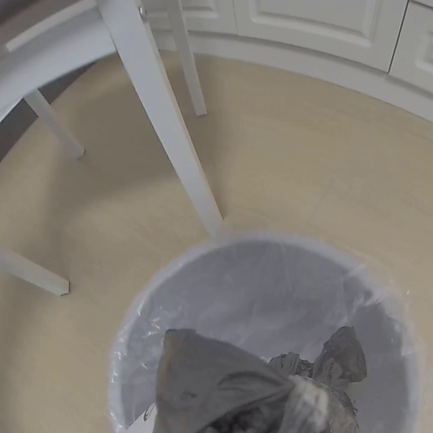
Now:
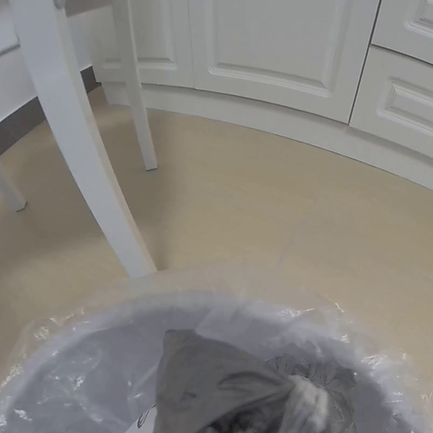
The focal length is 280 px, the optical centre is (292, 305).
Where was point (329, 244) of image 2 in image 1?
[364, 188]
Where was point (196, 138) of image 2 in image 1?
[241, 83]
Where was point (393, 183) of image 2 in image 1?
[429, 131]
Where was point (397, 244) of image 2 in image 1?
[426, 191]
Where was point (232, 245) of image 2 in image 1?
[278, 186]
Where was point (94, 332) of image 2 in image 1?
[201, 254]
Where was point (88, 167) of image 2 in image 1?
[175, 137]
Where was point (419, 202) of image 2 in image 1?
out of view
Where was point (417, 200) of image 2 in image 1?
out of view
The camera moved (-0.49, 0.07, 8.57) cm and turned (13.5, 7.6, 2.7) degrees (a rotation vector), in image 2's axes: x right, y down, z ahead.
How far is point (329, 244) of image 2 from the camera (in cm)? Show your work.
Match in image 1: (364, 188)
Lens distortion: too large to triangulate
Depth by eye ≈ 47.8 cm
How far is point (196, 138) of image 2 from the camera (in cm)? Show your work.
Match in image 1: (241, 83)
Lens distortion: too large to triangulate
Depth by eye ≈ 60.8 cm
